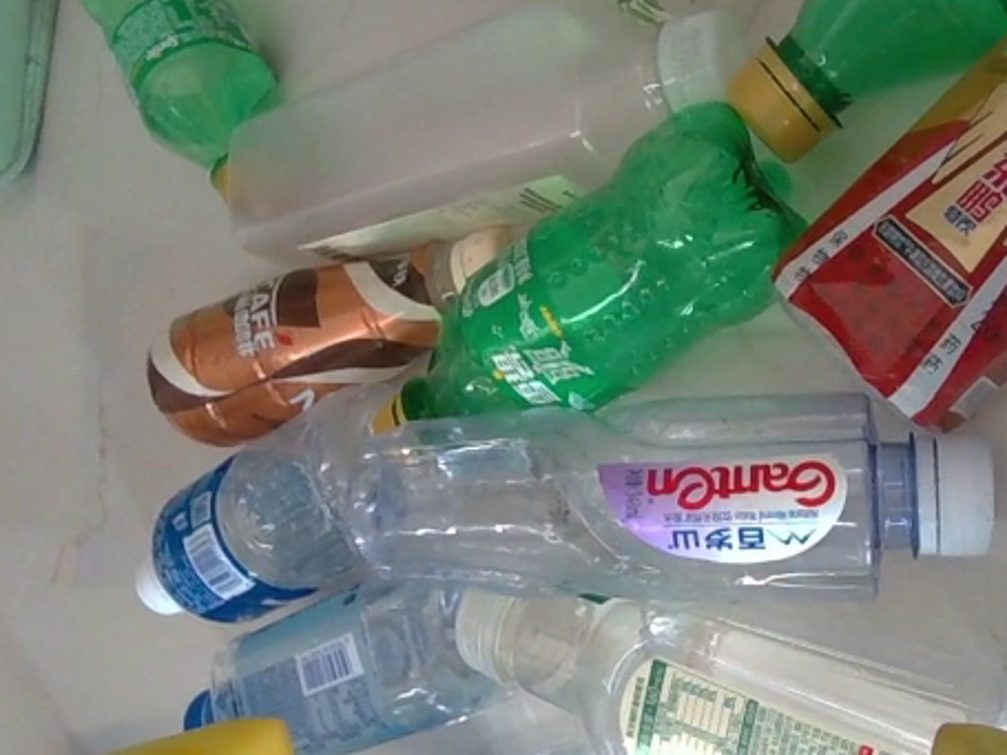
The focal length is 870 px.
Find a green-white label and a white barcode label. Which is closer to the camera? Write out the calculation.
Green-white label: pixel (169, 23), depth ≈ 37.2 cm
White barcode label: pixel (326, 665), depth ≈ 30.1 cm
Depths: 30.1 < 37.2
Answer: white barcode label
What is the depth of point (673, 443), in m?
0.233
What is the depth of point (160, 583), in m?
0.354
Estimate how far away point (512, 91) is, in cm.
27.0
